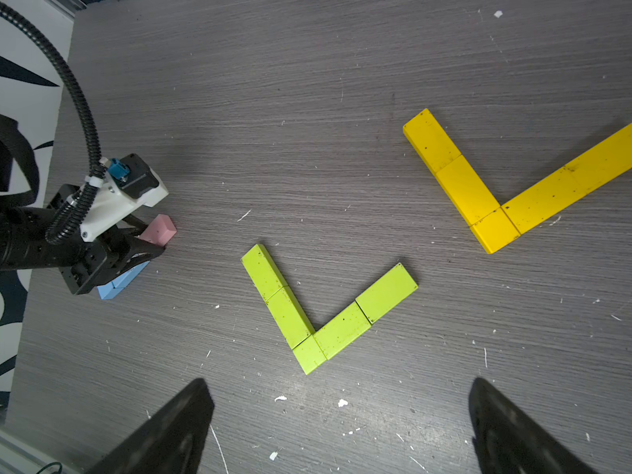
How far is the pink block from my fingertips, in centimeters? Use a full sentence. Distance from the claw tips to the pink block is estimated at 38.7 cm.
